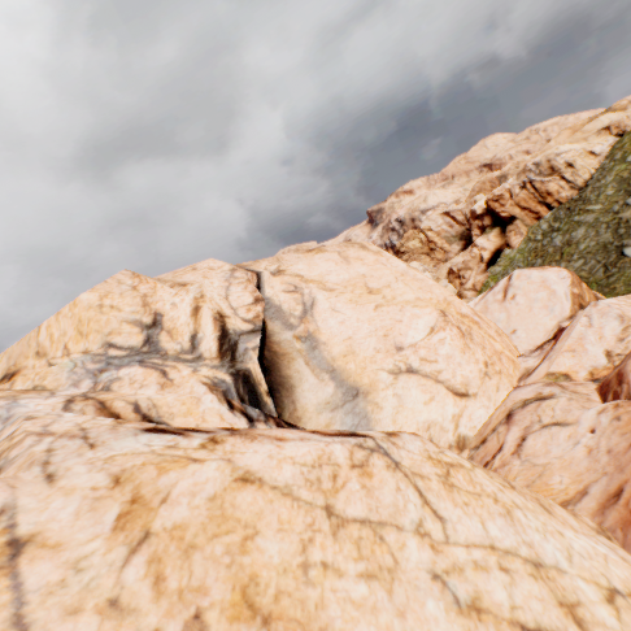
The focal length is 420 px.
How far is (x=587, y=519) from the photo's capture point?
6.45 metres

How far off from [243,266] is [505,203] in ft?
145

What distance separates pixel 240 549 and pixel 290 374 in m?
7.22

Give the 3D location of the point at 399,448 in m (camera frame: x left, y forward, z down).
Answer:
(-1.25, 6.26, 2.00)

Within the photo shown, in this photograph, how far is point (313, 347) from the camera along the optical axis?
11883 mm

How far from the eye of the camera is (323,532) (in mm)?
4372

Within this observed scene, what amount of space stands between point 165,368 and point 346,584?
230 inches

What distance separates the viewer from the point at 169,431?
5.69 meters

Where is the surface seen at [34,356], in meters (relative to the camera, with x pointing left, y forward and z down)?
(6.40, 9.31, 0.94)

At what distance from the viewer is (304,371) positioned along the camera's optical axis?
11.2 meters

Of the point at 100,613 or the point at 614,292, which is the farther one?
the point at 614,292

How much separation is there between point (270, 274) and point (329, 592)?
1081 cm

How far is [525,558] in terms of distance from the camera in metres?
5.02

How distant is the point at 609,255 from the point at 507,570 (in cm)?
3724

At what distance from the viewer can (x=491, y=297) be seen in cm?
1713

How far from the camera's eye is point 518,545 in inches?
203

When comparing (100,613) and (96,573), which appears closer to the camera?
(100,613)

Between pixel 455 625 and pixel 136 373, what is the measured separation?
6724mm

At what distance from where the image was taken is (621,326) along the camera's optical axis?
36.9ft

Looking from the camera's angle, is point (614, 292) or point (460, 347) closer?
point (460, 347)

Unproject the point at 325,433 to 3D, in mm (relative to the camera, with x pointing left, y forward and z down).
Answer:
(-138, 6335, 1795)

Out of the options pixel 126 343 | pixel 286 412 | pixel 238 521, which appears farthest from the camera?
pixel 286 412

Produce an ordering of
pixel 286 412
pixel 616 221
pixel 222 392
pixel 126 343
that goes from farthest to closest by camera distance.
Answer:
pixel 616 221 > pixel 286 412 > pixel 126 343 > pixel 222 392
